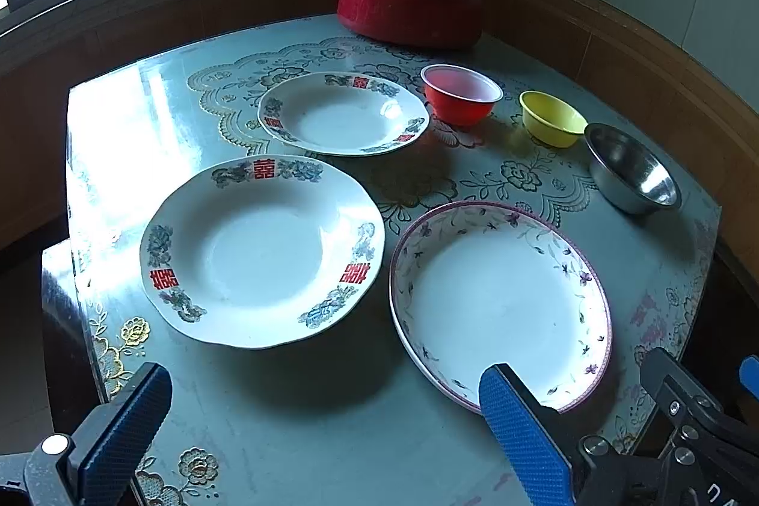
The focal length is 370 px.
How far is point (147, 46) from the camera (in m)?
1.07
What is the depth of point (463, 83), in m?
0.48
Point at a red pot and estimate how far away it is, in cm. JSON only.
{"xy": [405, 3], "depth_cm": 56.8}
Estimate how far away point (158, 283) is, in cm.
26.3
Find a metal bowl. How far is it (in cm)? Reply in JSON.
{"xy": [629, 174], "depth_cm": 40.3}
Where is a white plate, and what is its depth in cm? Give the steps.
Location: (268, 247)
Edges: (141, 274), (383, 228)
Apparent size = sqrt((383 - 141)**2 + (274 - 228)**2) = 246 px
True size ~ 19.4 cm
Depth = focal length * true size / apparent size = 370 * 19.4 / 246 = 29.2 cm
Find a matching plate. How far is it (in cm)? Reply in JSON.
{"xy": [345, 114], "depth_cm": 45.3}
